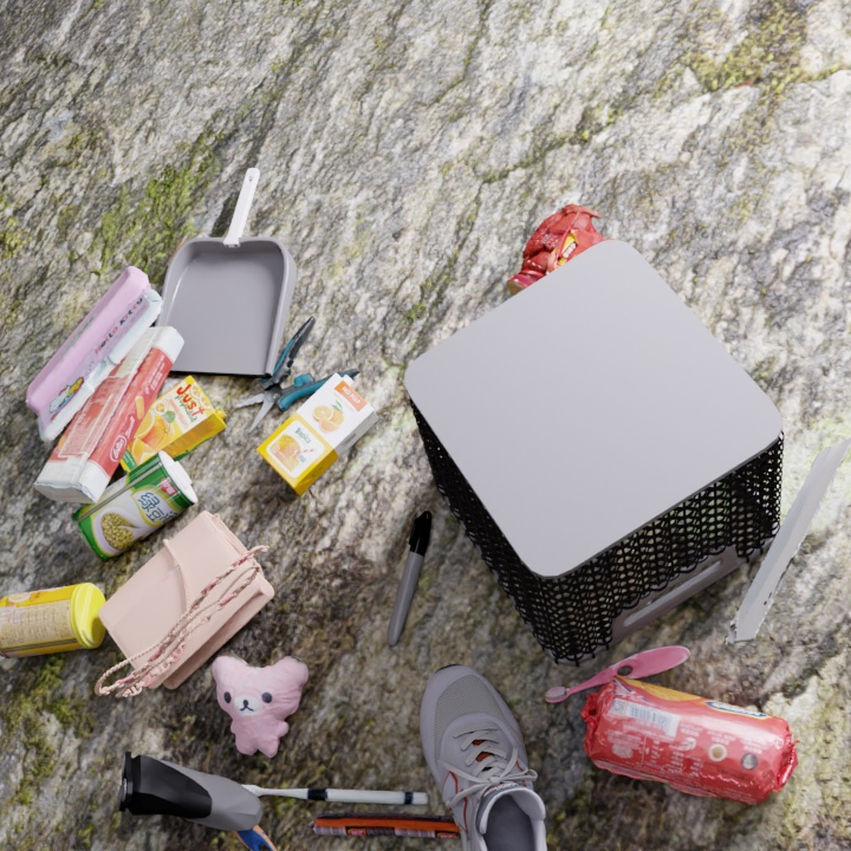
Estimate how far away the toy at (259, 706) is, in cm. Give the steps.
Opposite edges: (240, 658), (240, 753)
Physical size across the line of sight: about 9.1 cm
Size in the image = 753 - 658 = 95 px
Focal length: about 1080 px
Depth = focal length * physical size / size in the image = 1080 * 9.1 / 95 = 103.5 cm
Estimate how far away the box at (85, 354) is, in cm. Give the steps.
Opposite edges: (149, 283), (36, 417)
Physical size across the line of sight: about 19.5 cm
Size in the image = sqrt((149 - 36)^2 + (417 - 283)^2) = 175 px
Depth = focal length * physical size / size in the image = 1080 * 19.5 / 175 = 120.3 cm
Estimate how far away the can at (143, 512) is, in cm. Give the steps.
Opposite edges: (85, 540), (186, 472)
Physical size across the line of sight: about 13.0 cm
Size in the image = sqrt((186 - 85)^2 + (540 - 472)^2) = 122 px
Depth = focal length * physical size / size in the image = 1080 * 13.0 / 122 = 115.1 cm
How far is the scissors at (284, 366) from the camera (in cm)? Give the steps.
Opposite edges: (313, 317), (234, 409)
Physical size across the line of sight: about 13.3 cm
Size in the image = sqrt((313 - 234)^2 + (409 - 317)^2) = 121 px
Depth = focal length * physical size / size in the image = 1080 * 13.3 / 121 = 118.7 cm
